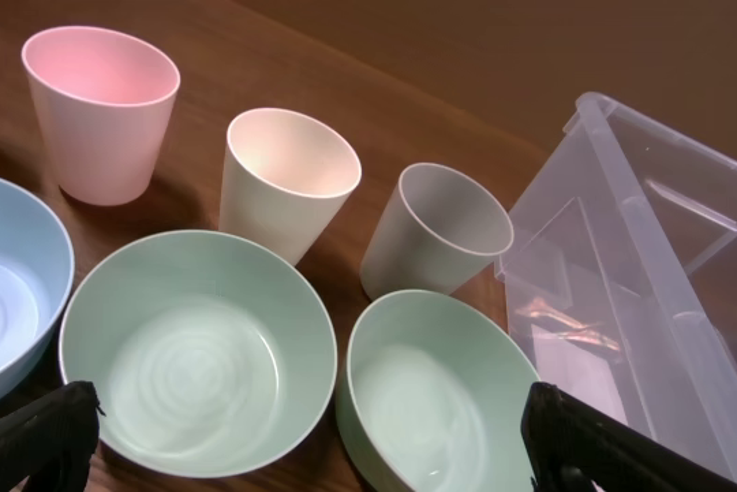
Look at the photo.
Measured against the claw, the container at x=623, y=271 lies right.
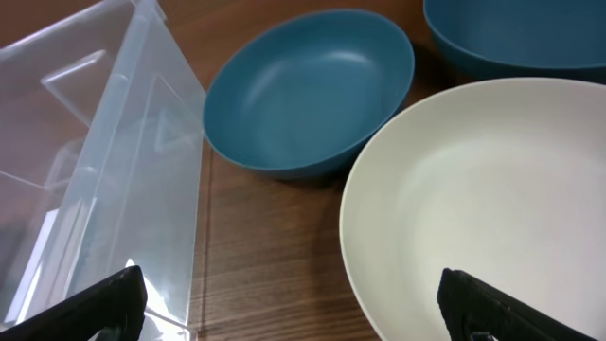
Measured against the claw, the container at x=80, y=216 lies left.
